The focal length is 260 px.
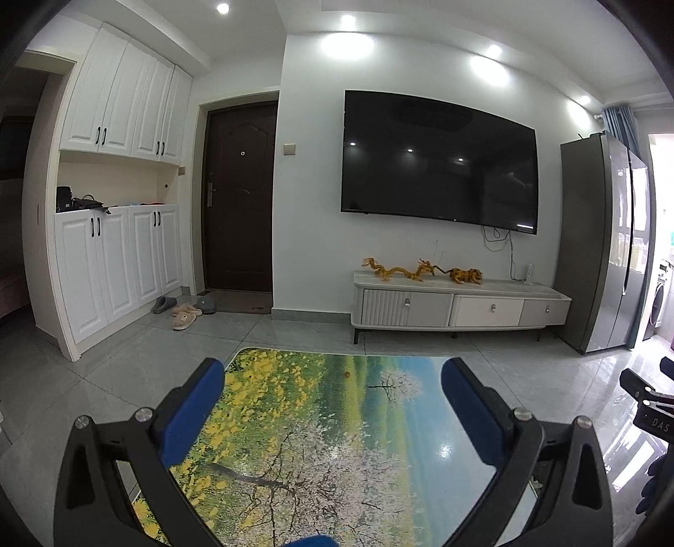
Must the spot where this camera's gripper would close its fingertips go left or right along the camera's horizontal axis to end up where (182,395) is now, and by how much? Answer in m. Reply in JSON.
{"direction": "left", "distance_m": 0.057}

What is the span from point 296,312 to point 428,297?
97.2 centimetres

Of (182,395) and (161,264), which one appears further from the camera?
(161,264)

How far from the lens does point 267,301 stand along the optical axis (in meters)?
2.34

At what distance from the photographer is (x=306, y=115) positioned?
156.5cm

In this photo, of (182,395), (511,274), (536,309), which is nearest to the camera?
(182,395)

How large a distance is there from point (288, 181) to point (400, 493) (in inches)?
71.02

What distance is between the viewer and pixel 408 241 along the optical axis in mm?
1725

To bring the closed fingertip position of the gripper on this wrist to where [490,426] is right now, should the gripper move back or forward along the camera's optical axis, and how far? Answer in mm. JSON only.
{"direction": "back", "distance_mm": 63}

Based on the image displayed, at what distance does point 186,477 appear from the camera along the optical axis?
9.96 inches

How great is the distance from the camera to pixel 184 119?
6.313ft

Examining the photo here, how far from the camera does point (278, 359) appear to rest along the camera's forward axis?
2.016 ft

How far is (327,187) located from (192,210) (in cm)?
146.8

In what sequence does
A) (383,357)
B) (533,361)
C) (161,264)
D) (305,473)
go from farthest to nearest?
(161,264)
(533,361)
(383,357)
(305,473)

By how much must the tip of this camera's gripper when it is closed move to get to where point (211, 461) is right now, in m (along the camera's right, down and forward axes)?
(-0.189, 0.241, 0.167)

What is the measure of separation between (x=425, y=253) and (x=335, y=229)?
660 millimetres

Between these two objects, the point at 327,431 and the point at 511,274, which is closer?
the point at 327,431

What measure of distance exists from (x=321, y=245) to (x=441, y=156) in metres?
1.06

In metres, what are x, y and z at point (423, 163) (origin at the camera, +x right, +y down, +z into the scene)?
(0.607, -0.810, 1.528)

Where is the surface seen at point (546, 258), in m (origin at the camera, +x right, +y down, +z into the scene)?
(1.855, -0.219, 1.685)

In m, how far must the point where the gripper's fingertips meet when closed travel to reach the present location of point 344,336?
1.63

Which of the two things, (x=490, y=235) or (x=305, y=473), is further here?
(x=490, y=235)

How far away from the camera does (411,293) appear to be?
1524 mm

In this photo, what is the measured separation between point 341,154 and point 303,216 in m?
0.52

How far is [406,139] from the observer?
4.895 feet

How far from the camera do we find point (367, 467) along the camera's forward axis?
1.037 ft

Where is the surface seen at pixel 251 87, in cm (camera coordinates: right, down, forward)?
(-77.8, -186.3, 184.4)
